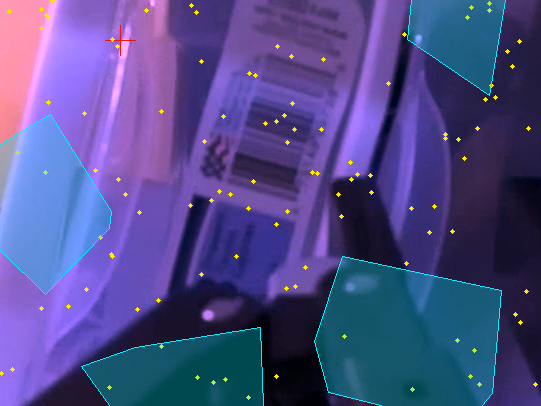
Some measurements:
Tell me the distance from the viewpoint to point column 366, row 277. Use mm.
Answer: The distance from the camera to point column 366, row 277 is 129 mm.
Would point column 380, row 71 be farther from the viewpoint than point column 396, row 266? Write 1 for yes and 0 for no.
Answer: 1
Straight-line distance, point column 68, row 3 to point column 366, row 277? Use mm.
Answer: A straight line from point column 68, row 3 to point column 366, row 277 would be 78 mm long.
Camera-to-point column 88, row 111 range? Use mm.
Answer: Point column 88, row 111 lies at roughly 170 mm from the camera.
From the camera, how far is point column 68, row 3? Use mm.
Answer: The image puts point column 68, row 3 at a depth of 171 mm.
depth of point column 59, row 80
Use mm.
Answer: Point column 59, row 80 lies at roughly 170 mm from the camera.
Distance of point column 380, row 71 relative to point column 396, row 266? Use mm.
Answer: Point column 380, row 71 lies at a distance from point column 396, row 266 of about 46 mm.
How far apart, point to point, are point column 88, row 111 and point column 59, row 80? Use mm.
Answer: The 3D distance between point column 88, row 111 and point column 59, row 80 comes to 8 mm.
